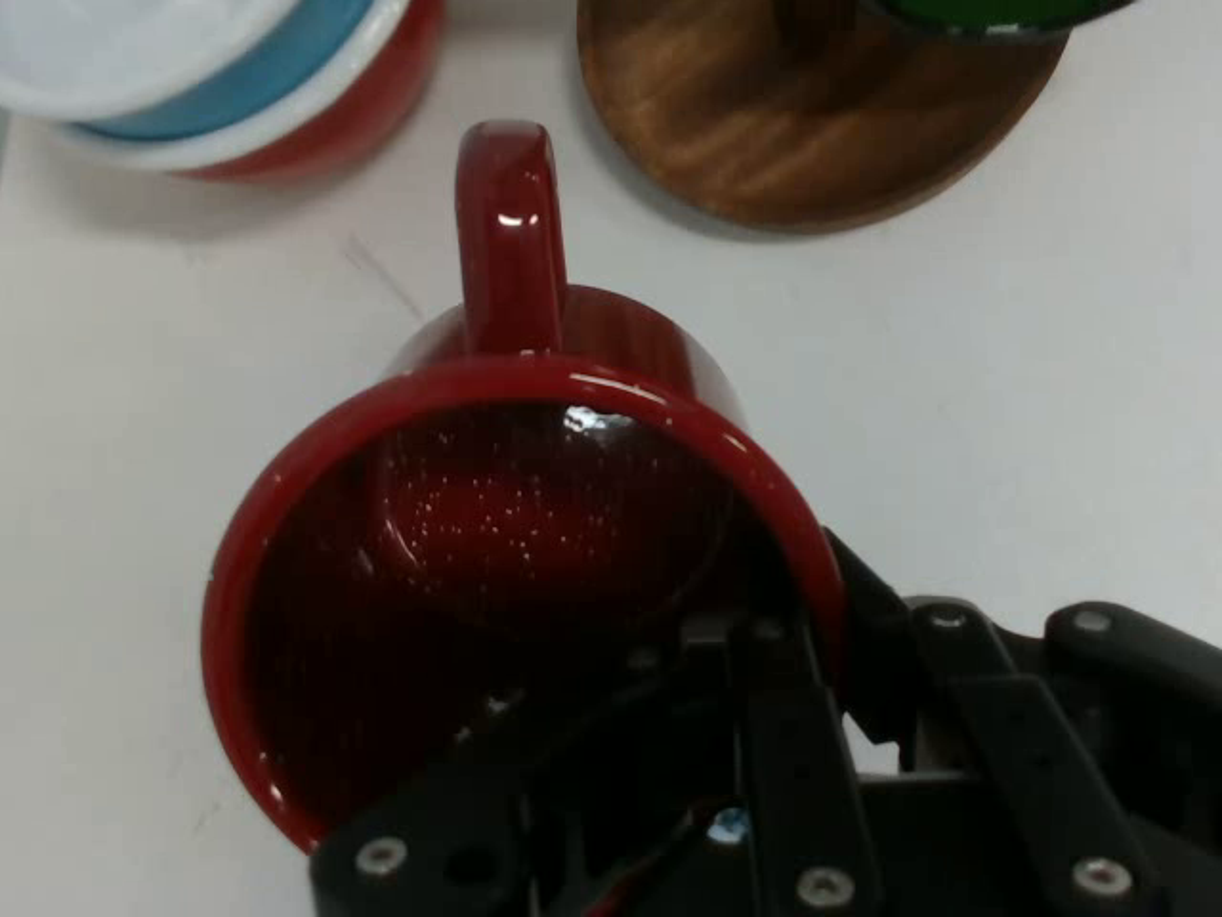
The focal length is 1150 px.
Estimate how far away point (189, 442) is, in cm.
36.7
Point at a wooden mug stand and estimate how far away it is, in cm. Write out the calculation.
Position in the image: (799, 115)
Edge pixels: (600, 116), (1020, 116)
Size in pixels = 1020 − 600 = 420 px
Physical size ≈ 11.2 cm
Depth = focal length × physical size ÷ size in pixels = 1150 × 11.2 ÷ 420 = 30.7 cm
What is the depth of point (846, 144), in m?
0.309
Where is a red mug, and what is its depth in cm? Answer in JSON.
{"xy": [524, 505], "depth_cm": 21.6}
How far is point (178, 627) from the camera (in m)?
0.357
